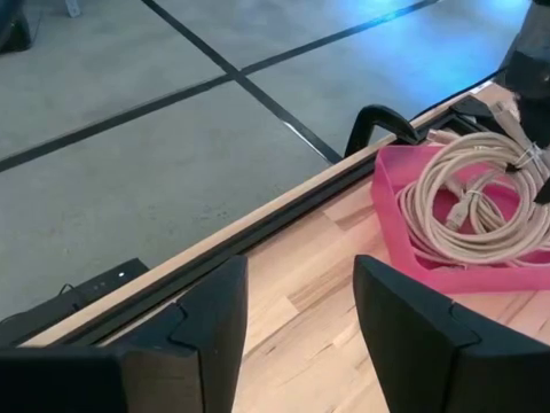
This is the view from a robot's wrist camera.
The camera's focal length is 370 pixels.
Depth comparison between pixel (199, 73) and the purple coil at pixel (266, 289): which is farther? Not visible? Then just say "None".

None

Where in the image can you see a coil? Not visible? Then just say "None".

(485, 212)

